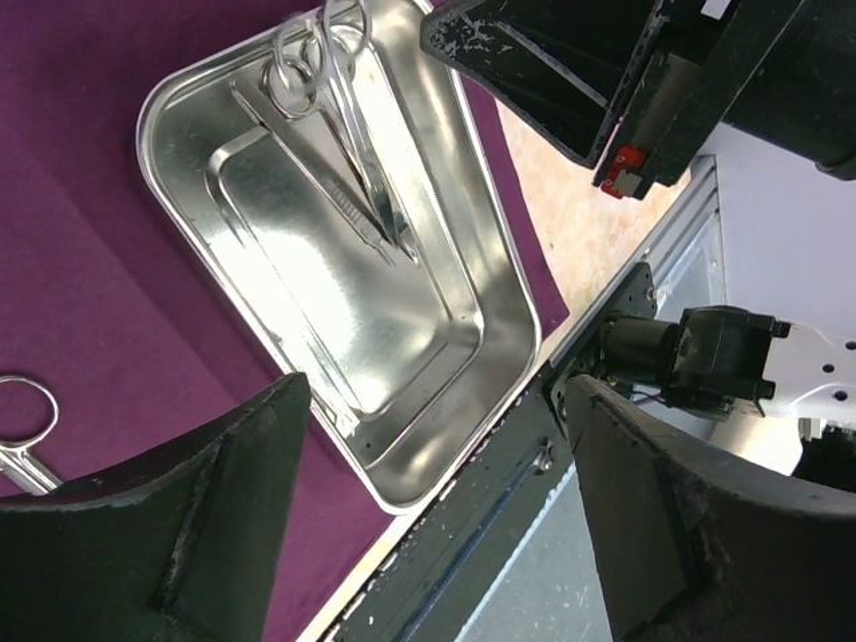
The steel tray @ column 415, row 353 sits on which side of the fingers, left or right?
left

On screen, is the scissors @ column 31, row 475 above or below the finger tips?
below

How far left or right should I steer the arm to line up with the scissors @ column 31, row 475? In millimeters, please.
left by 157 mm

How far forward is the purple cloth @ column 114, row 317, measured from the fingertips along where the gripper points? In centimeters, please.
5.6 cm

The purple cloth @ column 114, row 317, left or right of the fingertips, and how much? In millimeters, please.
left by 133 mm

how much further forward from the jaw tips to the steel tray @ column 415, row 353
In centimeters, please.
11.9 cm

